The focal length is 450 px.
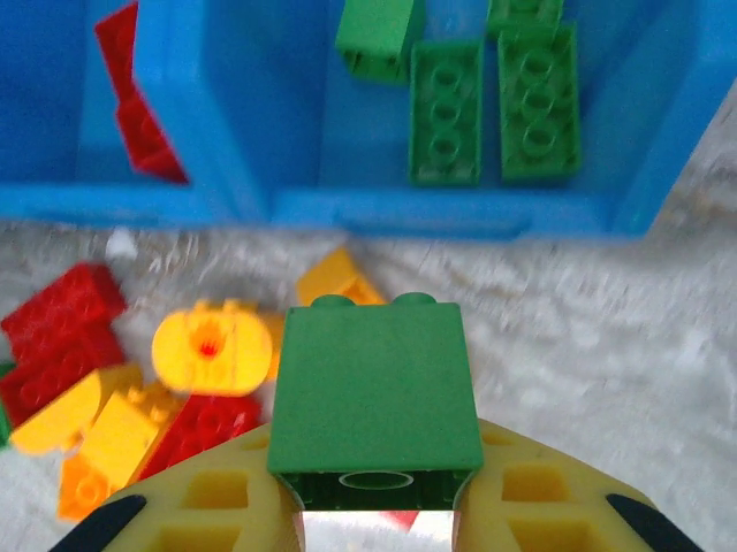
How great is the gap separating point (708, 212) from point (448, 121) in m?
0.125

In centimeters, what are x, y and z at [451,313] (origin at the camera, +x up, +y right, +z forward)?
(-0.6, 1.4, 7.9)

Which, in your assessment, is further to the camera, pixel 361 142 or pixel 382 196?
pixel 361 142

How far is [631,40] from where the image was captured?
0.488ft

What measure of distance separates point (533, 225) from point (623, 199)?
3.0 centimetres

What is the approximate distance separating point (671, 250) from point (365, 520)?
0.644 feet

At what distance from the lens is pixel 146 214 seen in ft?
0.659

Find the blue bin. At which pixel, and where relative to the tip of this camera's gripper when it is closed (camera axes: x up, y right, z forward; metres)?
(461, 213), offset (0.059, 0.033, 0.075)

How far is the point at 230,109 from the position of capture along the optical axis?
0.147m

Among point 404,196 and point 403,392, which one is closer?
point 403,392

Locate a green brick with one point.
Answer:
[374, 392]

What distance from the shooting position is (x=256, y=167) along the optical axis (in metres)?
0.166

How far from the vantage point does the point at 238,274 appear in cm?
24.6

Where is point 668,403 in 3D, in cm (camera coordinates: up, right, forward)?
(-5.7, 13.5, 20.1)

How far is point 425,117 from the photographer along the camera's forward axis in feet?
0.679

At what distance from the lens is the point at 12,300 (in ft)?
0.906

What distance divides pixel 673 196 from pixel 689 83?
0.367ft

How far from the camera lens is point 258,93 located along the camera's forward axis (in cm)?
16.5

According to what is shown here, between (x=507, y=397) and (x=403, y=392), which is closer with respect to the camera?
(x=403, y=392)
